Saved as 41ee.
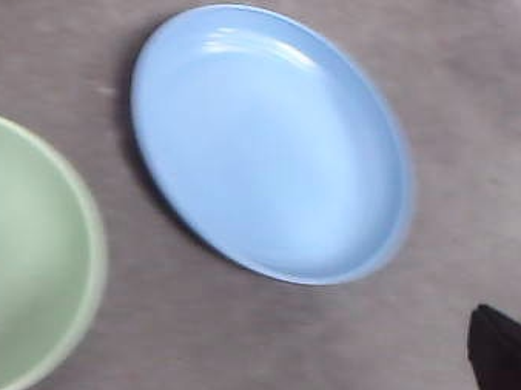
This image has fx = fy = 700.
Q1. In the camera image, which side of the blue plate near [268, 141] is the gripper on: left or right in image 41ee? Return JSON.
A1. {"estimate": "left"}

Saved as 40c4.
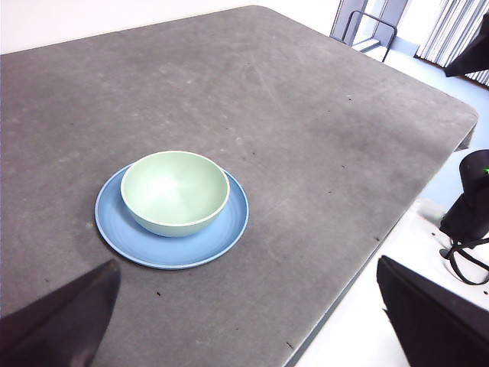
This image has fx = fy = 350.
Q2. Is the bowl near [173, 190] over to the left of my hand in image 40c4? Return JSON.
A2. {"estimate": true}

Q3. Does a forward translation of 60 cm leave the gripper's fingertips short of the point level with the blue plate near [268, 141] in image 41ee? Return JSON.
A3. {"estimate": false}

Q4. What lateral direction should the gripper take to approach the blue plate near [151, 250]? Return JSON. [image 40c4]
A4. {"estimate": "left"}

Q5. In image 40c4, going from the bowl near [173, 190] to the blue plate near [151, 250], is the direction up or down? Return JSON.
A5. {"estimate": "down"}

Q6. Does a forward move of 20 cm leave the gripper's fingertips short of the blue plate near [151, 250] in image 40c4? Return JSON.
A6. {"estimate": true}

